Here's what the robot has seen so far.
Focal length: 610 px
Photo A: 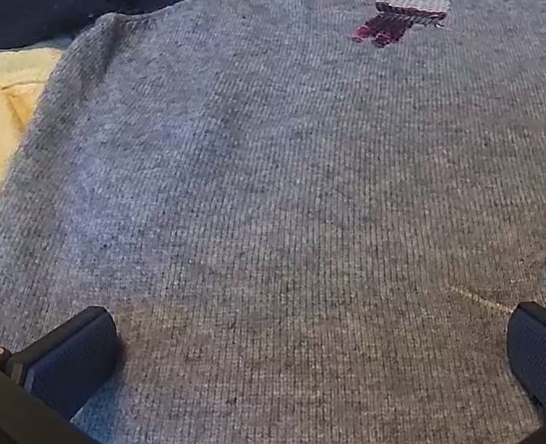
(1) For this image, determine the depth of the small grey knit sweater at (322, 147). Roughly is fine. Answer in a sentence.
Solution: The photo places the small grey knit sweater at (322, 147) at a depth of 21 cm.
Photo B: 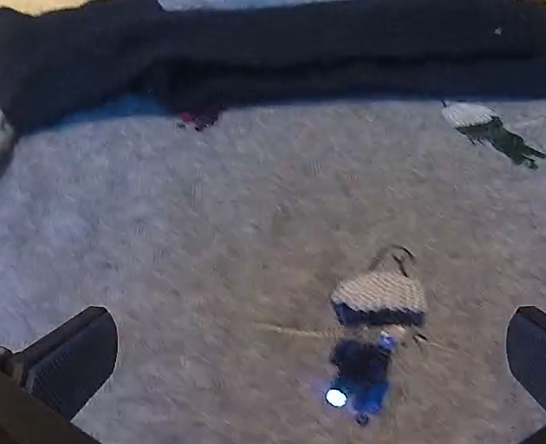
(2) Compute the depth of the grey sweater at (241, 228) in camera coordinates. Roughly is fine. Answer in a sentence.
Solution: The distance from the camera to the grey sweater at (241, 228) is 25 cm.
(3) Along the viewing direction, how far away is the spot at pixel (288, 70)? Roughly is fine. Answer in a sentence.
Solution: From the lens, the spot at pixel (288, 70) is about 33 cm away.
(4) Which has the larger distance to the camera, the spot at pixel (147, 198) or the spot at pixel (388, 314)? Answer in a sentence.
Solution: Of the spot at pixel (147, 198) and the spot at pixel (388, 314), the one sitting further away is the spot at pixel (147, 198).
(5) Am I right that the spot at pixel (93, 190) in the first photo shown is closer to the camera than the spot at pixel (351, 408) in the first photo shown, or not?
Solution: no
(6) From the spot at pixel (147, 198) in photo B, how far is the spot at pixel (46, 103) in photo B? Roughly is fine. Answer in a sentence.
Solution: The Euclidean distance from the spot at pixel (147, 198) in photo B to the spot at pixel (46, 103) in photo B measures 9 cm.
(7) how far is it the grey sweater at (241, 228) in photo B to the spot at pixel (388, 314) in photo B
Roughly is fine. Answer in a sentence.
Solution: From the grey sweater at (241, 228) in photo B to the spot at pixel (388, 314) in photo B it is 7 cm.
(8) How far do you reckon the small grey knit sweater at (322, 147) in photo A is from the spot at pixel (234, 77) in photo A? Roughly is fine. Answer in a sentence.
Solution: A string stretched from the small grey knit sweater at (322, 147) in photo A to the spot at pixel (234, 77) in photo A would measure 6 cm.
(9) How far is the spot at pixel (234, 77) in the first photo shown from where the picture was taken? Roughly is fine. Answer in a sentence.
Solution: The depth of the spot at pixel (234, 77) in the first photo shown is 24 cm.
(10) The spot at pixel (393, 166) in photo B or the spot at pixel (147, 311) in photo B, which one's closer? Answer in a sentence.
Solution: Of the spot at pixel (147, 311) in photo B and the spot at pixel (393, 166) in photo B, the shallower in depth is the spot at pixel (147, 311) in photo B.
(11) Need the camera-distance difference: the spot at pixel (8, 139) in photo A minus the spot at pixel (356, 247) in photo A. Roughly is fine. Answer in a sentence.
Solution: The depth offset of the spot at pixel (8, 139) in photo A relative to the spot at pixel (356, 247) in photo A is 5 cm.
